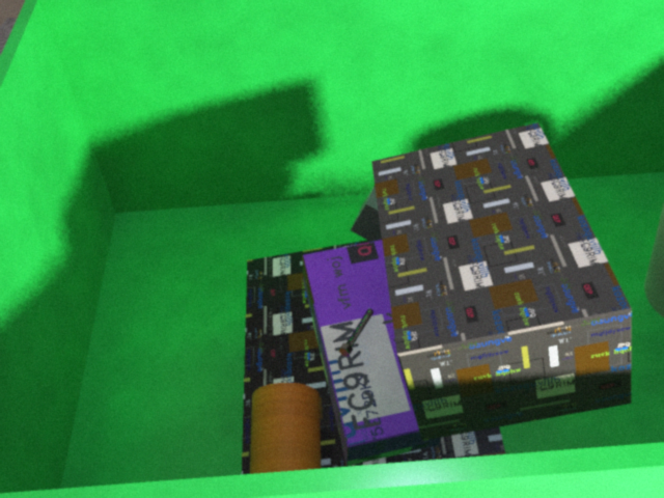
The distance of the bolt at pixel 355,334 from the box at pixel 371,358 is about 1.6 centimeters.
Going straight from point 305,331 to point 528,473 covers 25.7 centimeters.
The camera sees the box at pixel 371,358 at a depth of 39.8 centimeters.
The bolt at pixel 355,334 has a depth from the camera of 39.6 centimeters.
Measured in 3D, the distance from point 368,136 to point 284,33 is 12.3 centimeters.
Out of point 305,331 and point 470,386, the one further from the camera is point 305,331.
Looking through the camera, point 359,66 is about 59.5 centimeters away.
